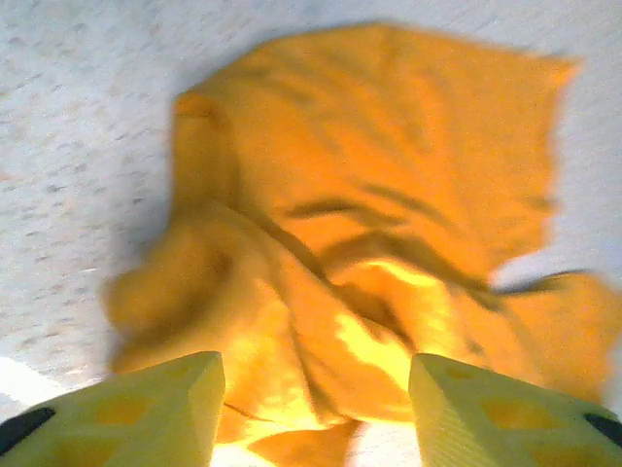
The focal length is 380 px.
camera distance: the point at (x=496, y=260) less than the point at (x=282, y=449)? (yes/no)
No
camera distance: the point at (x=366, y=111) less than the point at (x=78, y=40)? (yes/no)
No
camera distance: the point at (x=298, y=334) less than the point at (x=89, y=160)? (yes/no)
No
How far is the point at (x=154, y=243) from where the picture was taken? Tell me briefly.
Around 19.7 centimeters.
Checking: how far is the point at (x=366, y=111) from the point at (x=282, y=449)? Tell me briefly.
Around 22.6 centimeters, point to point.
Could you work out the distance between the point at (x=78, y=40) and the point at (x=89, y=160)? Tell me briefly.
About 5.3 centimeters, straight-line.
